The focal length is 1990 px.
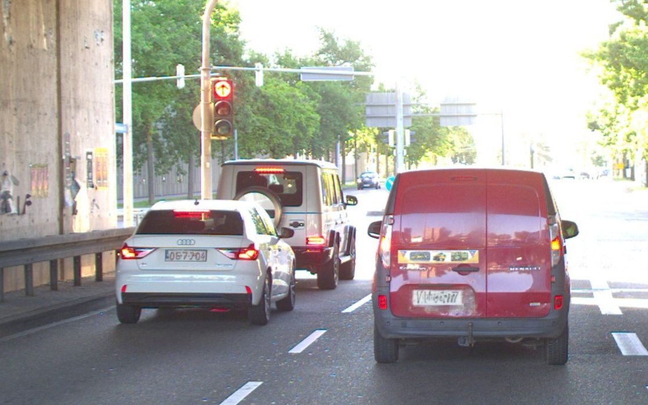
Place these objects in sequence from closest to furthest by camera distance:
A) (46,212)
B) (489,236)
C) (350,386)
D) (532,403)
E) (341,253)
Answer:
(532,403) → (350,386) → (489,236) → (46,212) → (341,253)

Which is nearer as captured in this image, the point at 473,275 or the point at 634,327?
the point at 473,275

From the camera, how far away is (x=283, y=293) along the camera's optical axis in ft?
74.7

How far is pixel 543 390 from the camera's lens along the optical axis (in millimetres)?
15838

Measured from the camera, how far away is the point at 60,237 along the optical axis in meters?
28.2

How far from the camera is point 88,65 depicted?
30.1 m

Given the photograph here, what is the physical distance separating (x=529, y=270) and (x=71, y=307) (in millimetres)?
7927

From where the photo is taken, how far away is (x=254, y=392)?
50.6 ft

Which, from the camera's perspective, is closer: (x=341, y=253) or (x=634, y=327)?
(x=634, y=327)

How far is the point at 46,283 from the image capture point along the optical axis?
2560 centimetres

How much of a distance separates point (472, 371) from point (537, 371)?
60 centimetres

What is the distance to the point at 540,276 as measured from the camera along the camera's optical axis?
17.3m

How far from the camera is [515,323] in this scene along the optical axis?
17.3 metres

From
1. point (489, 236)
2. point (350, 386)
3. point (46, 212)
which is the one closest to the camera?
point (350, 386)

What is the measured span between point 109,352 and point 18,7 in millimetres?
8163

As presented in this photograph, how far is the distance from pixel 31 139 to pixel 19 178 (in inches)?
32.0

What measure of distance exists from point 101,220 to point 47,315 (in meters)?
8.65

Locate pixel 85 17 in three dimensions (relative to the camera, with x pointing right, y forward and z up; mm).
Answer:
(-3556, 29861, 2739)

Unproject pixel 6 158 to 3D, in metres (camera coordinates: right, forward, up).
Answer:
(-4.05, 25.55, 0.55)

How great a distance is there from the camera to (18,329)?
2082 cm

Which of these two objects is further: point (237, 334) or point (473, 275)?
point (237, 334)

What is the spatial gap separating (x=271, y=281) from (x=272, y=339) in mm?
1432

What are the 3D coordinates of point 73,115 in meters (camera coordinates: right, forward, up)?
(-3.65, 29.25, 1.26)
